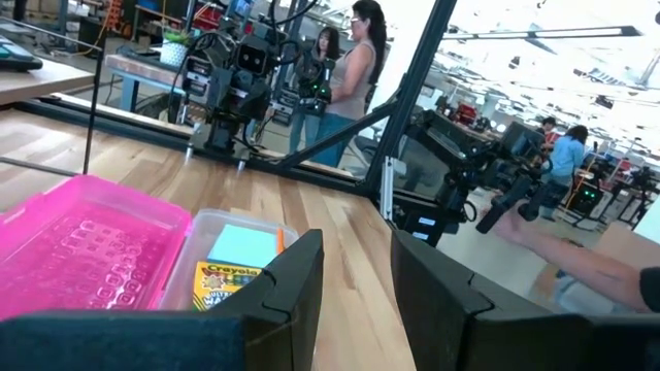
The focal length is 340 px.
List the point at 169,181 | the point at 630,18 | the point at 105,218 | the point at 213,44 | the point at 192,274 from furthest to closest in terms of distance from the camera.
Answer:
the point at 630,18 → the point at 213,44 → the point at 169,181 → the point at 105,218 → the point at 192,274

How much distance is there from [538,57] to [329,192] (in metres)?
3.91

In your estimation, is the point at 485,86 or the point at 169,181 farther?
the point at 485,86

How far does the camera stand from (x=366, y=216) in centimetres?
68.3

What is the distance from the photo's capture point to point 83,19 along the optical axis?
348.9 centimetres

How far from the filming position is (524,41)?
3.61 m

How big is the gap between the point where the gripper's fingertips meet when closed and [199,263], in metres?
0.27

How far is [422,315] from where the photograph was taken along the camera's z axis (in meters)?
0.08

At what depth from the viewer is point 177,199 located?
494mm

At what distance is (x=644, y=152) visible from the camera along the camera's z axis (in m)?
3.47

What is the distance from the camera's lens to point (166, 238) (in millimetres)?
391

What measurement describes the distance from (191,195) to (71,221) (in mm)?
176

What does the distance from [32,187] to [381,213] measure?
0.57m

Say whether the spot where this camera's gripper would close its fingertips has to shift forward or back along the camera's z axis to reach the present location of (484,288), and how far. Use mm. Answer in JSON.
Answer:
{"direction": "back", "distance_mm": 42}

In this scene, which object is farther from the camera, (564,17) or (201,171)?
(564,17)

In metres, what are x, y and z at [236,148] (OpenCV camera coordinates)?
(-0.206, -0.085, 0.718)

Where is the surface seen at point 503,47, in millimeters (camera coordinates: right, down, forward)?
(1901, -1562, 3678)

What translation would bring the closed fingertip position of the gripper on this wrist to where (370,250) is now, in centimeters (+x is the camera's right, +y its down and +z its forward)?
(5.2, 8.3, 43.7)

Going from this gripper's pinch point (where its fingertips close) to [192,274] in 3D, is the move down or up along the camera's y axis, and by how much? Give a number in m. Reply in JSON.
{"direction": "down", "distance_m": 0.066}

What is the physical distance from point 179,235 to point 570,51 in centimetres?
438.2

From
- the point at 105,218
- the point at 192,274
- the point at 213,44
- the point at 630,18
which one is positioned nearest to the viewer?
the point at 192,274

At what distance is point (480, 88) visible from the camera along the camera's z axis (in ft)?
12.61

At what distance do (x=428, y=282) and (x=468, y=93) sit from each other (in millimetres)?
4269

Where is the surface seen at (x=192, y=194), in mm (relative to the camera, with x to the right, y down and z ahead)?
(-221, 9, 526)

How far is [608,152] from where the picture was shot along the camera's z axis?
11.695 feet

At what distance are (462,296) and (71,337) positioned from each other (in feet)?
0.20

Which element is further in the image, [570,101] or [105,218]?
[570,101]
